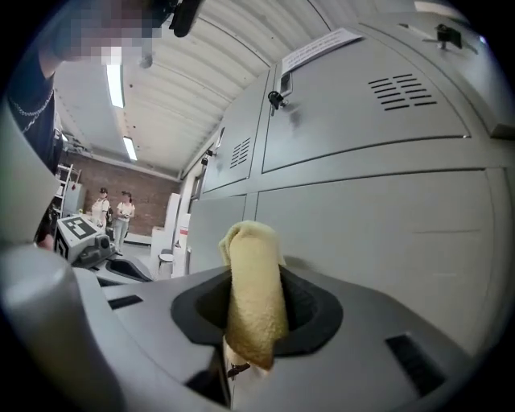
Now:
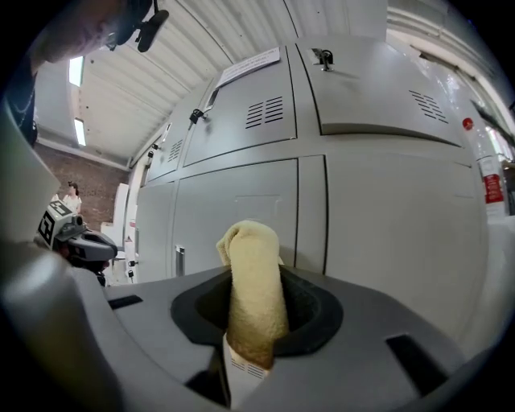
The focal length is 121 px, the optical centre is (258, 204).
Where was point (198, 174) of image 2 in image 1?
[303, 184]
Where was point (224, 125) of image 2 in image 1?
[332, 106]
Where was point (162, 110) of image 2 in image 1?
[206, 124]
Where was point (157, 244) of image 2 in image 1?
hidden
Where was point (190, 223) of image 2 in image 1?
hidden
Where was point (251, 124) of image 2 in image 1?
[392, 104]
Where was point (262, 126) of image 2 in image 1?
[412, 110]
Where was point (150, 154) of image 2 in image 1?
[205, 162]
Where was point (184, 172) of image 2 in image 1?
[264, 182]
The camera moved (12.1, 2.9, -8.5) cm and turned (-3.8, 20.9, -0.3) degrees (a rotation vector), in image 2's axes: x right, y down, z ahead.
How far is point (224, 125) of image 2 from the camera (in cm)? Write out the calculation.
In image 1: (332, 106)
Lens distortion: too large to triangulate
Depth ≈ 22.1 cm
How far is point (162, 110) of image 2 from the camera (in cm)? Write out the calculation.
In image 1: (206, 124)
Lens distortion: too large to triangulate
Depth ≈ 147.3 cm
